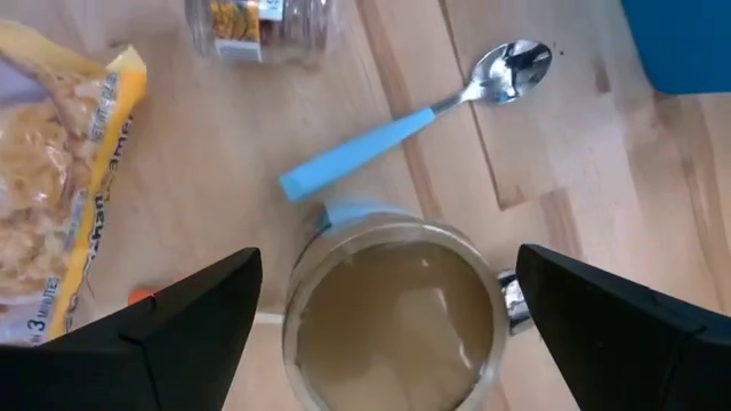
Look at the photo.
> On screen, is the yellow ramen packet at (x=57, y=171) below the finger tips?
no
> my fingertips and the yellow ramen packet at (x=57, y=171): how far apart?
0.139 m
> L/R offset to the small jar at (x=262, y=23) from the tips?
left 0.052 m
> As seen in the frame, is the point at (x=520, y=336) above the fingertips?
no
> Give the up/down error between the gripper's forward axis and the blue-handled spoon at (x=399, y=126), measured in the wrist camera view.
up 0.025 m
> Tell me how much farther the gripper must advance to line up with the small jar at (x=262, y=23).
0.070 m
